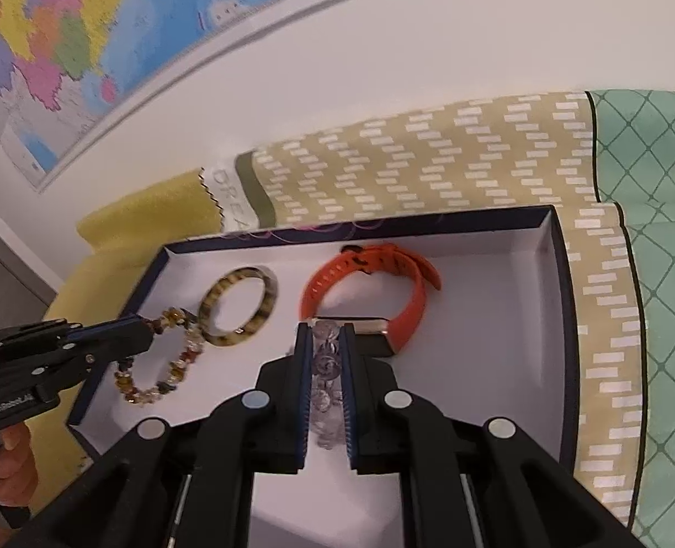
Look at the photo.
> I'd like the distance from the camera to the shallow box located at 514,291. Reply in plain English.
It's roughly 15.2 centimeters from the lens.
> Give the depth of the orange strap watch located at 365,269 relative to the camera. Reply in plain English.
It's roughly 19.6 centimeters from the lens.
> Which lies at the greater depth: the point at 434,392 or the map located at 100,4? Reply in plain English.
It would be the map located at 100,4.
